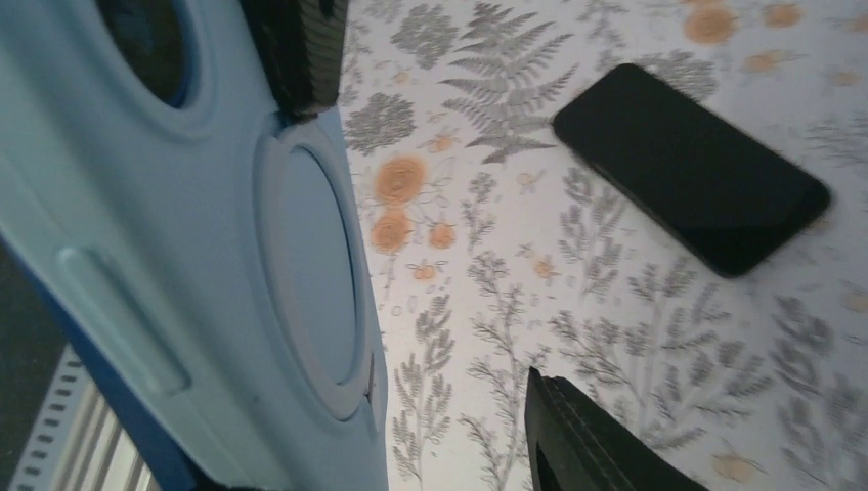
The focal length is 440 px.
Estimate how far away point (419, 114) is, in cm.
33.6
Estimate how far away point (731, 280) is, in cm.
22.9
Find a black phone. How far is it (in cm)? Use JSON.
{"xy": [731, 198], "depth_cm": 23.6}
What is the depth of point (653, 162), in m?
0.257
